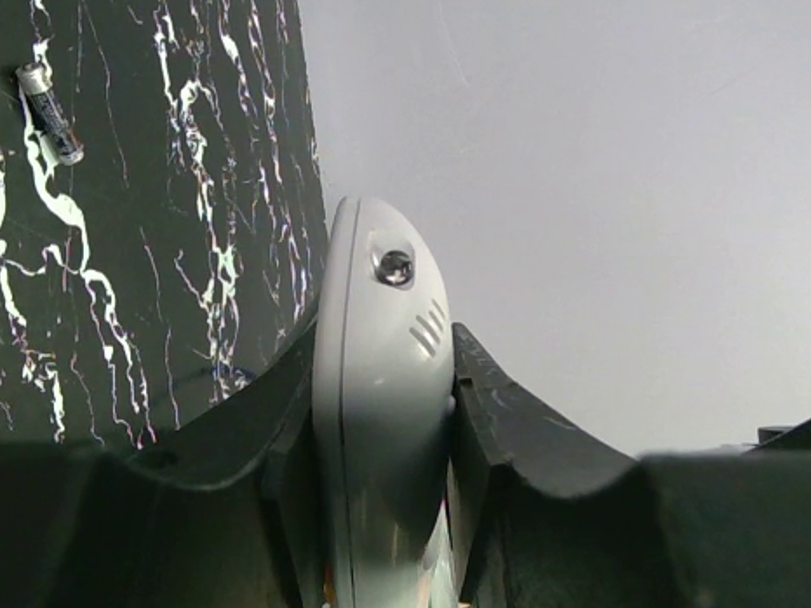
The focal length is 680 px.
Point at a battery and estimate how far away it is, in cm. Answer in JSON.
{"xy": [33, 77], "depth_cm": 26.4}
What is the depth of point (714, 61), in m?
0.66
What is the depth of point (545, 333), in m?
0.77
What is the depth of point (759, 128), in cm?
67.2
